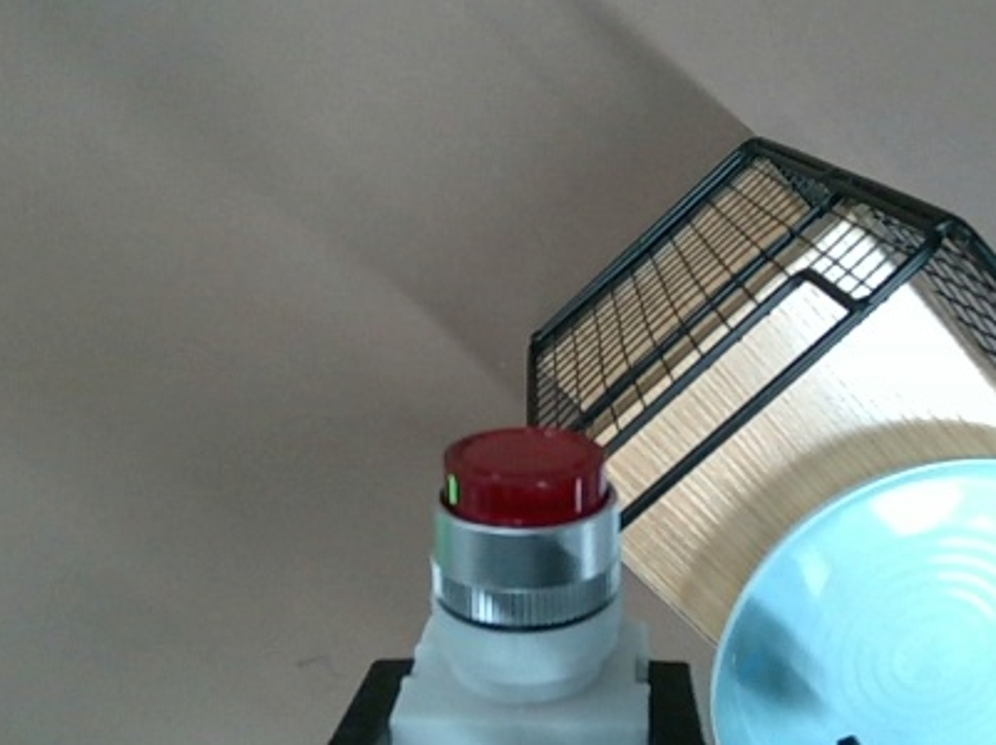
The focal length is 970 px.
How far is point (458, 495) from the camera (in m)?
0.133
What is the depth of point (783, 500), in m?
0.367
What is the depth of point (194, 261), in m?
0.488
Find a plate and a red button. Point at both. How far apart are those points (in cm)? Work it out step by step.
Plate: at (969, 617), depth ~ 38.5 cm
Red button: at (507, 475), depth ~ 13.1 cm
Difference across the image ~ 18.3 cm
Depth difference = 38.5 - 13.1 = 25.4 cm
Straight-line distance = sqrt(difference across the image**2 + depth difference**2) = sqrt(18.3**2 + 25.4**2) = 31.3 cm
